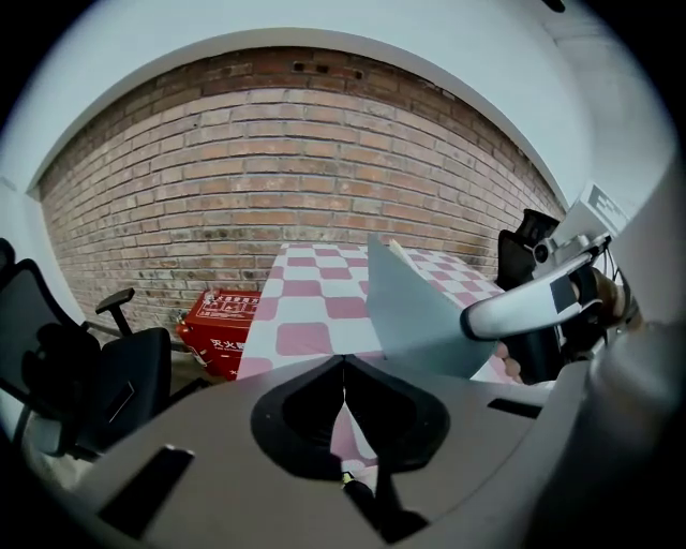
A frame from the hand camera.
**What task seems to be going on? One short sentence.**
Someone seems to be handling a pale, flat panel over a table using hand-held grippers.

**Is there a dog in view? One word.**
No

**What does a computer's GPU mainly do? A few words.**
Processes graphics and images

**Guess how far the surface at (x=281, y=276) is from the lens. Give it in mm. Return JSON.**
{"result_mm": 382}

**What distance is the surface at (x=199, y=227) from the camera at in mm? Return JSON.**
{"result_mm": 475}

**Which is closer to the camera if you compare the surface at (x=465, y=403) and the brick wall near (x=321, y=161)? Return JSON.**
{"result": "surface at (x=465, y=403)"}

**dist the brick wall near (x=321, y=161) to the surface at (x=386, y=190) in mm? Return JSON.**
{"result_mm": 252}

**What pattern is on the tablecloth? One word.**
Checkered

